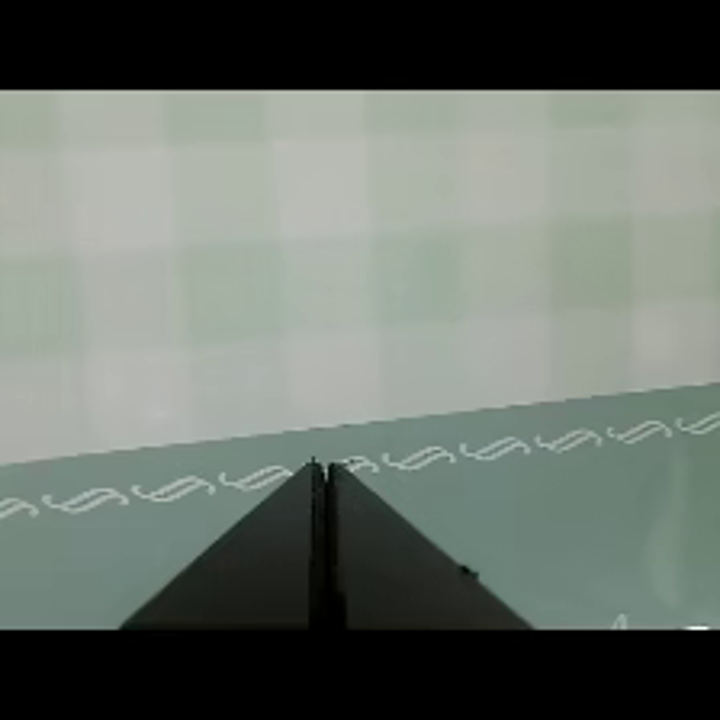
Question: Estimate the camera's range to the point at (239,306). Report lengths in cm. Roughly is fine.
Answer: 31 cm

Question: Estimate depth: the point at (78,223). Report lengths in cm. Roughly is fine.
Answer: 29 cm

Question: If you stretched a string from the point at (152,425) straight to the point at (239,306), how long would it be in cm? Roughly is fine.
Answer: 6 cm

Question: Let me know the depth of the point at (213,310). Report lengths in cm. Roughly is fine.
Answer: 31 cm

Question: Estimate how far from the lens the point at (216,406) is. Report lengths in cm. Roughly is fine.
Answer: 31 cm

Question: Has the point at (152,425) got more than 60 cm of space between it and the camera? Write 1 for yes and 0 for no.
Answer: 0

